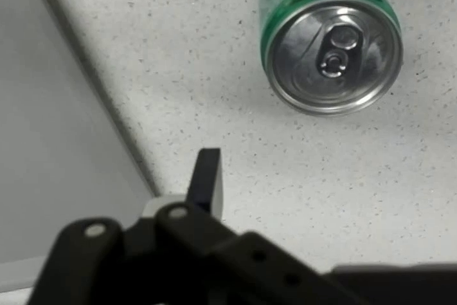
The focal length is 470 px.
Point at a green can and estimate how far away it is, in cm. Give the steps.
Position in the image: (331, 31)
Opposite edges: (260, 19), (394, 14)
Size in pixels = √((394 - 260)² + (19 - 14)²) = 134 px
True size ≈ 5.2 cm
Distance = focal length × true size / size in pixels = 470 × 5.2 / 134 = 18.2 cm
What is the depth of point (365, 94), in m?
0.193
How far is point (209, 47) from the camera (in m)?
0.294
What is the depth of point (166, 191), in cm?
36.7
